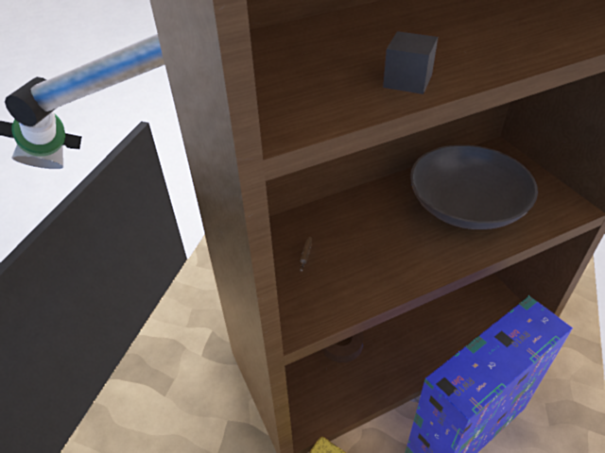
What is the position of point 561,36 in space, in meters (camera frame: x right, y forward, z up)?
(0.230, 0.452, 0.169)

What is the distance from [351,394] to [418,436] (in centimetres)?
12.8

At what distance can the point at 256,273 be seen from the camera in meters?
0.405

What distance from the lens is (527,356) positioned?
22.09 inches

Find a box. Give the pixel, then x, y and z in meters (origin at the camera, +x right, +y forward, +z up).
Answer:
(487, 381), at (0.196, 0.541, -0.165)

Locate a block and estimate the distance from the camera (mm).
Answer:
(409,62), 376 mm

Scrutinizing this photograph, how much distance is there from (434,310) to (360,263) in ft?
0.984

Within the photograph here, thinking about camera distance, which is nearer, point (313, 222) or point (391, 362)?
point (313, 222)

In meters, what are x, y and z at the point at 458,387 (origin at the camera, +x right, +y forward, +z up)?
(0.164, 0.537, -0.169)

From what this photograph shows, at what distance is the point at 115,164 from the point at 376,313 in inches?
27.01

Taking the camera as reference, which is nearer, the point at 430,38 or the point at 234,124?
the point at 234,124

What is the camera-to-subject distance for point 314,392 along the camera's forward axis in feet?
2.416

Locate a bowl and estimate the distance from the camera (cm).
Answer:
(473, 186), 67.4 cm

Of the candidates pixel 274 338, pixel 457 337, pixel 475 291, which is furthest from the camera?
pixel 475 291

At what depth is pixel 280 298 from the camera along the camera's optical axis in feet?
1.825

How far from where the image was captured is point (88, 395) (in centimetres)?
108.4

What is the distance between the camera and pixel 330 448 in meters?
0.662

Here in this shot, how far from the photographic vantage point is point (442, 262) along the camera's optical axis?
58.6cm

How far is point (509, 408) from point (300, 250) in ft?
1.069

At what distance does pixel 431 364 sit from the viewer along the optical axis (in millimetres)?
762
